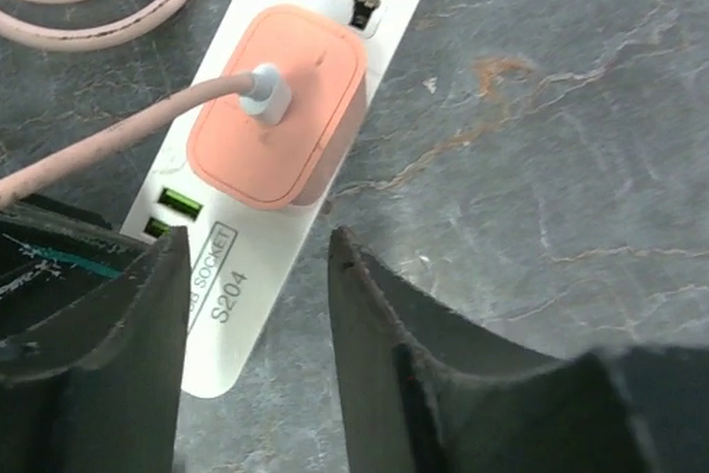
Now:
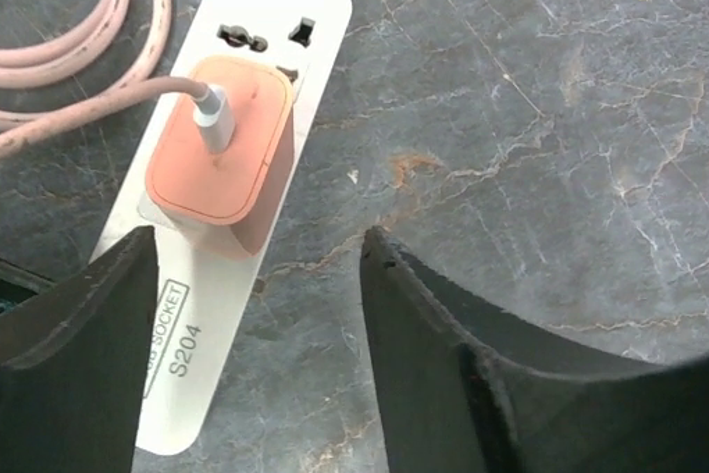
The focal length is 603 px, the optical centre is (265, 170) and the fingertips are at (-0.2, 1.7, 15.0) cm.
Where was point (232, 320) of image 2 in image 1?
[283, 263]
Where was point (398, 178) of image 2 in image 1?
[482, 85]
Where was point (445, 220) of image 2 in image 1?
[537, 132]
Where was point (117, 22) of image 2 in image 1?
out of view
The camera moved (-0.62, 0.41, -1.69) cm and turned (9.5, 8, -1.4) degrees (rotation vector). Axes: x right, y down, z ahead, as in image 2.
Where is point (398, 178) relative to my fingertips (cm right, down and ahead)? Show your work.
In image 1: (482, 85)
Lens distortion: small
With the camera's turn undone = (482, 85) rotated by (-9.5, -8, 1.4) degrees = (390, 191)
Parallax in y = 191 - 178 = 13 px
Pixels from centre = 191 - 170 = 21 px
Depth = (focal length * move down - pixels from centre * move ahead) / parallax = (603 * 0.41 - 21 * (-1.69)) / 13 = (247.23 - (-35.49)) / 13 = 282.72 / 13 = 21.7 cm
Right of the camera = (x - centre x) * depth / focal length = (398 - 265) * 21.7 / 603 = 4.8 cm
Down from the camera = (y - centre y) * depth / focal length = (178 - 170) * 21.7 / 603 = 0.3 cm
From the fingertips = (right, down, depth) - fingertips = (4.8, 0.3, 21.7) - (-0.2, 1.7, 15.0) = (5.0, -1.4, 6.7) cm
Between the fingers? no
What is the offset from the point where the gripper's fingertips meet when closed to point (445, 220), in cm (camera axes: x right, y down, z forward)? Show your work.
In image 1: (537, 132)
Lens distortion: small
With the camera's turn undone = (537, 132) rotated by (-9.5, -8, 1.4) degrees = (441, 237)
Parallax in y = 237 - 220 = 17 px
Pixels from centre = 237 - 170 = 67 px
Depth = (focal length * move down - pixels from centre * move ahead) / parallax = (603 * 0.41 - 67 * (-1.69)) / 17 = (247.23 - (-113.23)) / 17 = 360.46 / 17 = 21.2 cm
Right of the camera = (x - centre x) * depth / focal length = (445 - 265) * 21.2 / 603 = 6.3 cm
Down from the camera = (y - centre y) * depth / focal length = (220 - 170) * 21.2 / 603 = 1.8 cm
From the fingertips = (right, down, depth) - fingertips = (6.3, 1.8, 21.2) - (-0.2, 1.7, 15.0) = (6.5, 0.1, 6.2) cm
Between the fingers? no
